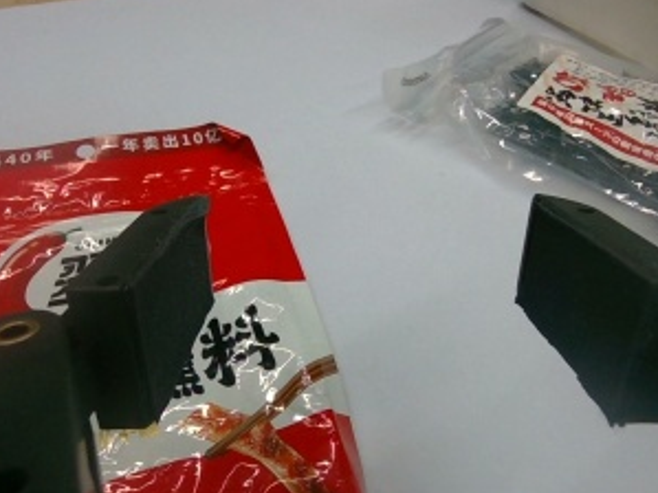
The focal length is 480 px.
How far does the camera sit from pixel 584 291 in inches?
3.48

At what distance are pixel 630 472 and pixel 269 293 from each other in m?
0.141

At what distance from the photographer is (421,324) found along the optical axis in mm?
191

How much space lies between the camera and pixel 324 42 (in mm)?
353

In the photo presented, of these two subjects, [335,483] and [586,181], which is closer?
[335,483]

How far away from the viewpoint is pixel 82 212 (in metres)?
0.209

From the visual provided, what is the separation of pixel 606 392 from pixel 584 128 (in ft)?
0.739

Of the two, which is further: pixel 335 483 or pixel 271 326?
pixel 271 326

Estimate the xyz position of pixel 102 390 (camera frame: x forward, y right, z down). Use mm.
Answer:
(76, -36, 23)

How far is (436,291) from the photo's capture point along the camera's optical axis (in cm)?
20.4

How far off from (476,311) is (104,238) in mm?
159

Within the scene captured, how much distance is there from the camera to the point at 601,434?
16.7cm

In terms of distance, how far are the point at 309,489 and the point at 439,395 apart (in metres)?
0.061

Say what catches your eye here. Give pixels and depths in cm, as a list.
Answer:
- red packet (3,225): 19.8 cm

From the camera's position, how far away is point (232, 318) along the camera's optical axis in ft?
0.573

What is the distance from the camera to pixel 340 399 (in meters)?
0.162

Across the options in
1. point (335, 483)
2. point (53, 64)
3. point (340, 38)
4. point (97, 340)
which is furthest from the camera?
point (340, 38)

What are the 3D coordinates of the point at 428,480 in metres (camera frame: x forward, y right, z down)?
(0.151, 0.032, 0.075)
